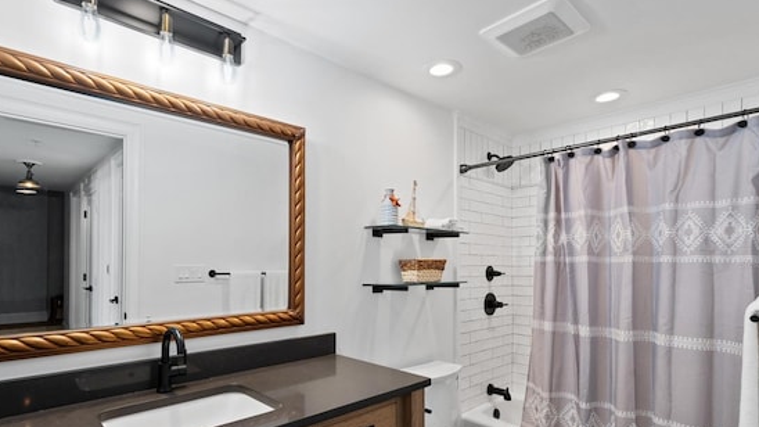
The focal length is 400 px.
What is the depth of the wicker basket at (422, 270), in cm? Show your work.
Edge pixels: (398, 266), (445, 266)
Actual span: about 25.0 cm
Span in pixels = 445 - 398 = 47 px
Depth = focal length * actual span / span in pixels = 400 * 25.0 / 47 = 212.8 cm
